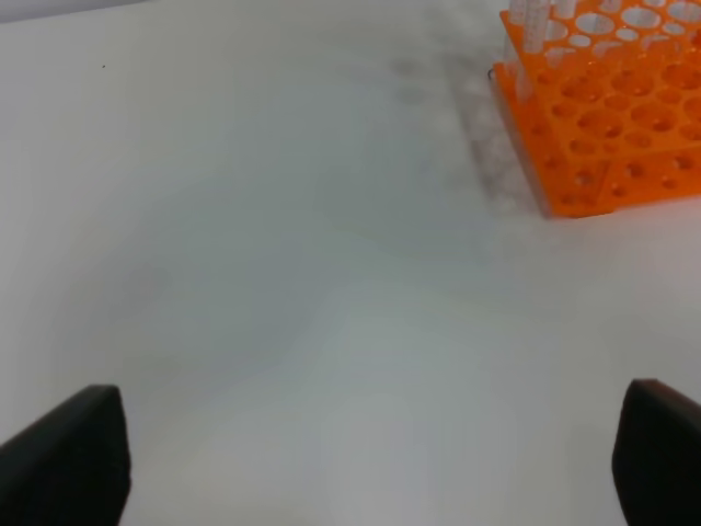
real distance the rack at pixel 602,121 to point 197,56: 32.2 cm
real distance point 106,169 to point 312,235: 15.7 cm
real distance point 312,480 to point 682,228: 28.4 cm
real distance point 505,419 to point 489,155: 20.4 cm
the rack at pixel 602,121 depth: 41.5 cm
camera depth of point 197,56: 54.7 cm
